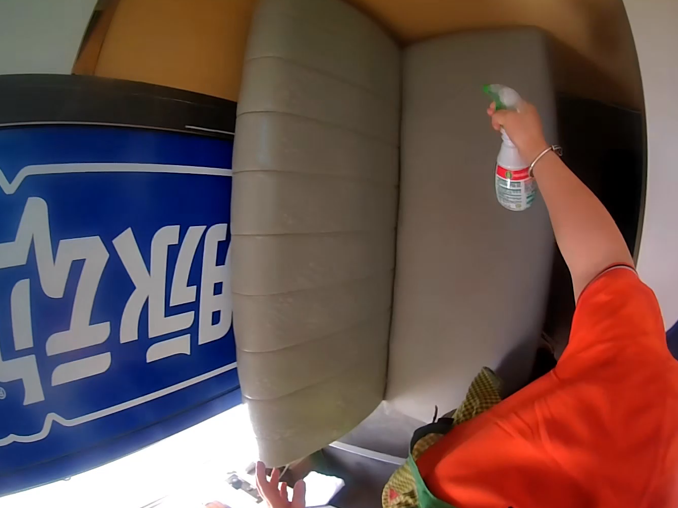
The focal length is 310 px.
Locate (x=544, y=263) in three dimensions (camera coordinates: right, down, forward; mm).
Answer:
(518, 19, 665)

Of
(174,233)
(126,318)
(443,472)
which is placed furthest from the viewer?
(174,233)

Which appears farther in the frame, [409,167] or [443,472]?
[409,167]

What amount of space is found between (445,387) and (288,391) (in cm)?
51.7

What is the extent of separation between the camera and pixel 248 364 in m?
0.61

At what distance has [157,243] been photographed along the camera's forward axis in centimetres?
51.3

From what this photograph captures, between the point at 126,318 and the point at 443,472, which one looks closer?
the point at 443,472

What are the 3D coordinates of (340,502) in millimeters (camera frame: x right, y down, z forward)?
(-9, 1329, 1280)

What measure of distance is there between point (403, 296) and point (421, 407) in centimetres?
38.3

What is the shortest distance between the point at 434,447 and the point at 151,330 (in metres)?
0.54

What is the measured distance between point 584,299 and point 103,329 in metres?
0.70

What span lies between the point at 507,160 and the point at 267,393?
2.145 ft

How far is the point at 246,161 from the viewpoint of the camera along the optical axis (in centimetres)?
56.9

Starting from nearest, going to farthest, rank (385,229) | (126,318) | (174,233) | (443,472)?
(443,472) → (126,318) → (174,233) → (385,229)

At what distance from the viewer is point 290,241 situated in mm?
595

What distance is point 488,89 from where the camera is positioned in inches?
15.60

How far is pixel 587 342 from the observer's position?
0.20 m

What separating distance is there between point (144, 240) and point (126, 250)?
42 millimetres

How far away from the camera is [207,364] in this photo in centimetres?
62.8

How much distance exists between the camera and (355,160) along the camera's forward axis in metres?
0.63

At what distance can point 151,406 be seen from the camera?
0.51m

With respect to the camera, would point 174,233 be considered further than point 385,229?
No

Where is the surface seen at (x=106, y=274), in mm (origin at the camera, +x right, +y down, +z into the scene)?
(-405, 30, 432)
